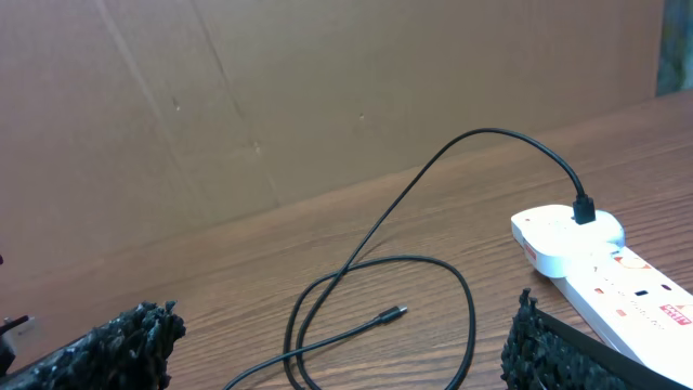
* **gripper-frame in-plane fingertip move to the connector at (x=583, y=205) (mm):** 189 to the right; 52 down
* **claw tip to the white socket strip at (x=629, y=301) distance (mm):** 258
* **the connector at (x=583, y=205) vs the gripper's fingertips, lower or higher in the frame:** higher
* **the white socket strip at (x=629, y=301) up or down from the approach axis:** down
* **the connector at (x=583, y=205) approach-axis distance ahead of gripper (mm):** 177
